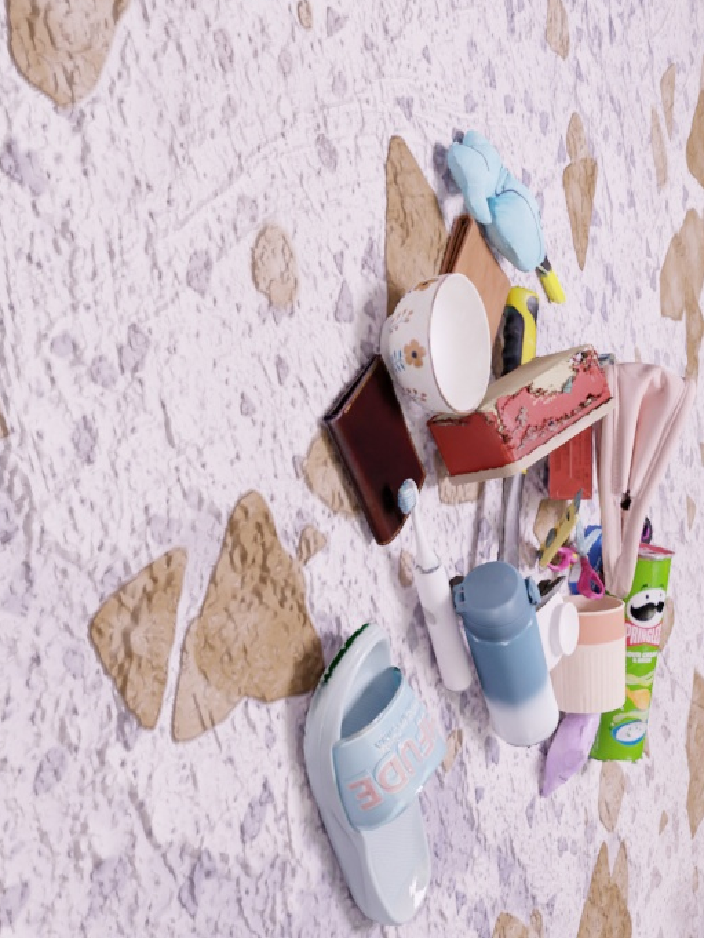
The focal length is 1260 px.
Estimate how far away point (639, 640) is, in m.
1.343
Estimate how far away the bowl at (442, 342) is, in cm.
102.0
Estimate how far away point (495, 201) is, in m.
1.145
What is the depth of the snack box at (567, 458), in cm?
127.6
